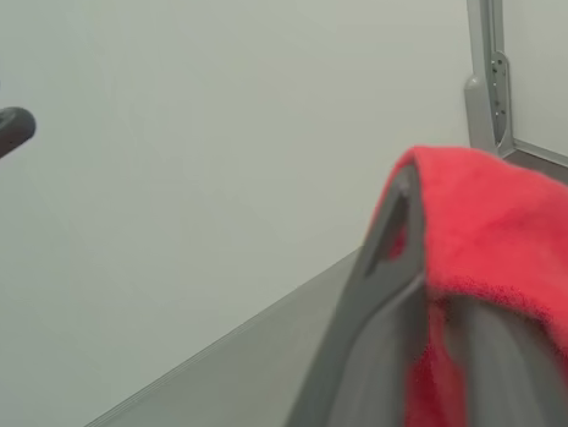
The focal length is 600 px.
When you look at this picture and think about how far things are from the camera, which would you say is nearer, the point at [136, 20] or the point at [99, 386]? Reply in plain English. The nearer one is the point at [136, 20].
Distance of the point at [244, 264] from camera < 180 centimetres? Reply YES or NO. YES.
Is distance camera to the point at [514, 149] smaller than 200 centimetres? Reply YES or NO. YES.
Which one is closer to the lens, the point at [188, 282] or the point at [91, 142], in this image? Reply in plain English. The point at [91, 142] is closer to the camera.
